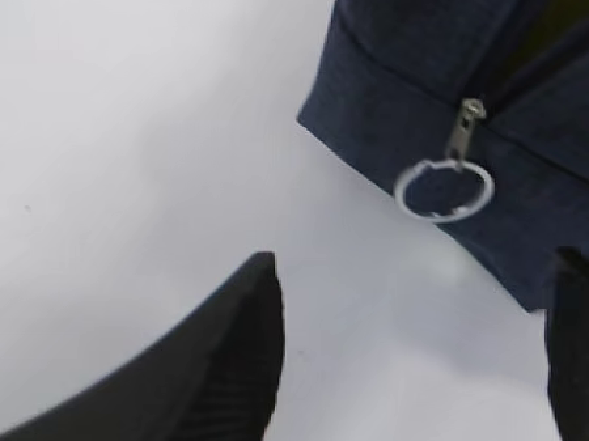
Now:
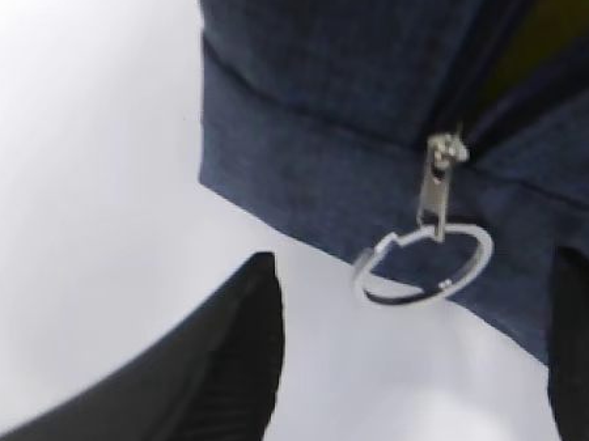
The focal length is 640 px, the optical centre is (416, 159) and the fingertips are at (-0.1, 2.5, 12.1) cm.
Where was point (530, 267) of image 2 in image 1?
[516, 209]
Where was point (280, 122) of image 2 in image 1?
[374, 75]
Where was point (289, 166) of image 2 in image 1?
[371, 109]
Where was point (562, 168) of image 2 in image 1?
[542, 134]
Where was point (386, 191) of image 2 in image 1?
[430, 132]
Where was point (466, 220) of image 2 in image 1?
[478, 163]
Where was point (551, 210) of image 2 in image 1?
[533, 164]
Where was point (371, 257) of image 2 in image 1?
[411, 172]
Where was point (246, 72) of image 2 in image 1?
[362, 39]
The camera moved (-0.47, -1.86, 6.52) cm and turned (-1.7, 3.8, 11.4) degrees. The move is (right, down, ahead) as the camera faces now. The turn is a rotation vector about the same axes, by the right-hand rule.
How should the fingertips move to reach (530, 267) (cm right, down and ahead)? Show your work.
In image 1: (516, 209)
Lens distortion: small
With the camera's turn undone = (516, 209) rotated by (1.7, -3.8, -11.4) degrees = (479, 173)
Shift in y = 173 - 267 = -94 px
Pixels from centre = 173 - 159 = 14 px
Depth = (focal length * move down - pixels from centre * move ahead) / shift = (640 * (-1.86) - 14 * 6.52) / (-94) = (-1190.4 - 91.28) / (-94) = -1281.68 / (-94) = 13.6 cm
Right of the camera = (x - centre x) * depth / focal length = (530 - 416) * 13.6 / 640 = 2.4 cm
Down from the camera = (y - centre y) * depth / focal length = (267 - 159) * 13.6 / 640 = 2.3 cm
From the fingertips = (right, down, depth) - fingertips = (2.4, 2.3, 13.6) - (-0.1, 2.5, 12.1) = (2.5, -0.2, 1.5) cm
Between the fingers? maybe
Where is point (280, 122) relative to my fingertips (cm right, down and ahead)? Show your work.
In image 1: (374, 75)
Lens distortion: small
With the camera's turn undone = (374, 75) rotated by (1.7, -3.8, -11.4) degrees = (313, 69)
Shift in y = 69 - 122 = -53 px
Pixels from centre = 69 - 159 = -90 px
Depth = (focal length * move down - pixels from centre * move ahead) / shift = (640 * (-1.86) - (-90) * 6.52) / (-53) = (-1190.4 - (-586.8)) / (-53) = -603.6 / (-53) = 11.4 cm
Right of the camera = (x - centre x) * depth / focal length = (280 - 416) * 11.4 / 640 = -2.4 cm
Down from the camera = (y - centre y) * depth / focal length = (122 - 159) * 11.4 / 640 = -0.7 cm
From the fingertips = (right, down, depth) - fingertips = (-2.4, -0.7, 11.4) - (-0.1, 2.5, 12.1) = (-2.3, -3.2, -0.7) cm
Between the fingers? no
